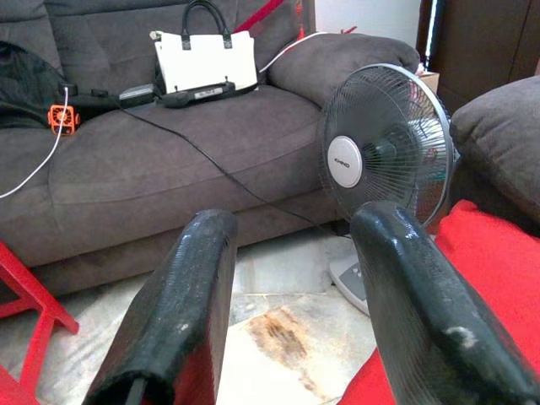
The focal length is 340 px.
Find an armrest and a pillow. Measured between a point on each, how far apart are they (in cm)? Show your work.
Armrest: pixel (315, 67), depth ~ 90.3 cm
Pillow: pixel (494, 130), depth ~ 40.2 cm
Difference in the image plane ~ 30.9 cm
Depth difference = 90.3 - 40.2 = 50.1 cm
Straight-line distance = sqrt(difference in the image plane**2 + depth difference**2) = sqrt(30.9**2 + 50.1**2) = 58.9 cm
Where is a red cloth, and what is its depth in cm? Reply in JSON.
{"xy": [498, 257], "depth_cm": 36.8}
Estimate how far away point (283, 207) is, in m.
0.921
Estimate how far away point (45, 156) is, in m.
0.784
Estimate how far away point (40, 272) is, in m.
0.811
